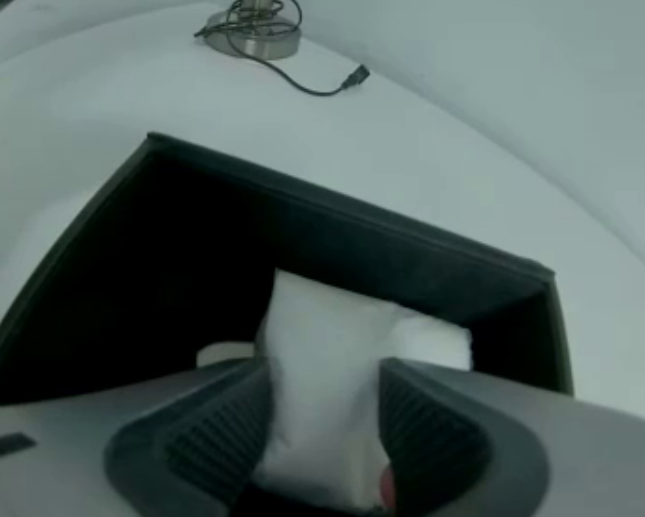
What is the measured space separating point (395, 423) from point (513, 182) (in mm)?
360

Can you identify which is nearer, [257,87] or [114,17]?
[257,87]

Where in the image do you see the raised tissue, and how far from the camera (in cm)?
(329, 372), 11.8 cm

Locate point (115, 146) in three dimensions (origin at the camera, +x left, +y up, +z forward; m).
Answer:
(0.192, 0.098, 0.214)

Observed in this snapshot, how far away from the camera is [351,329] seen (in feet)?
0.41

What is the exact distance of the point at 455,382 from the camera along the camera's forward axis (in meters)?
0.09

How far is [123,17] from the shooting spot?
358mm

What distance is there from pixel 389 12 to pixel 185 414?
52.7cm

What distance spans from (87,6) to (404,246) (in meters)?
0.65

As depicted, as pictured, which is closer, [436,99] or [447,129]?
[447,129]

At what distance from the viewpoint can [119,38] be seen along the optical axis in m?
0.31

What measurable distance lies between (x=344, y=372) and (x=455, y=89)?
45.0 cm

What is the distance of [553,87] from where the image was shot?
0.944ft

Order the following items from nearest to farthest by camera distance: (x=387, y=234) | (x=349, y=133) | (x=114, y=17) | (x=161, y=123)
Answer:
(x=387, y=234) < (x=161, y=123) < (x=349, y=133) < (x=114, y=17)

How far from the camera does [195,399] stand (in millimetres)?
75

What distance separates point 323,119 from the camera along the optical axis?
0.978 feet

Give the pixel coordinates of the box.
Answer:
(183,246)

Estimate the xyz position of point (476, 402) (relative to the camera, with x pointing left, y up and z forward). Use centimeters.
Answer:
(-4.1, -4.0, 6.9)

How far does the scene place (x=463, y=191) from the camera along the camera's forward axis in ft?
0.96
